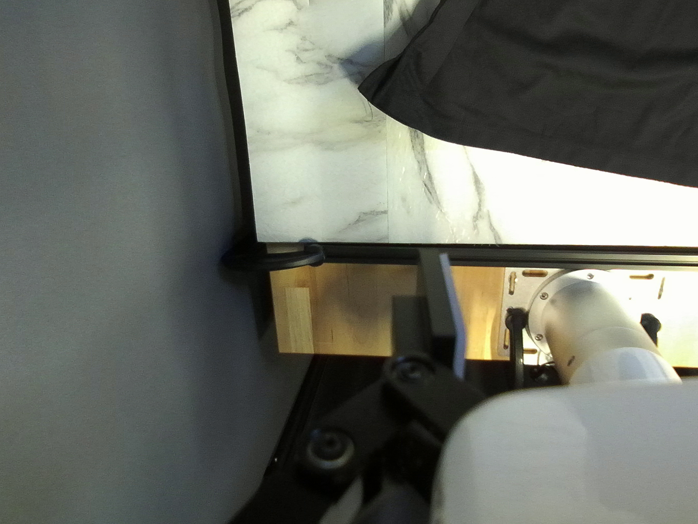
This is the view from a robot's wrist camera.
How far does pixel <551, 106> lie from the point of view of this shot? No need to be exact. -> ~532 mm.
How far away from the viewer does pixel <46, 90> sit? No need to be exact. -> ~348 mm.
Find the distance between pixel <38, 273> and the camera. No need to be exact. -> ~342 mm.
Say the depth of pixel <156, 217>. No need to be exact. -> ~472 mm.
How far off is pixel <237, 51> from whoever took this picture? No need to be exact. -> ~561 mm.
Give the 3D distance separating pixel <46, 90> and pixel <222, 293>. No need to be exact. -> ~307 mm.
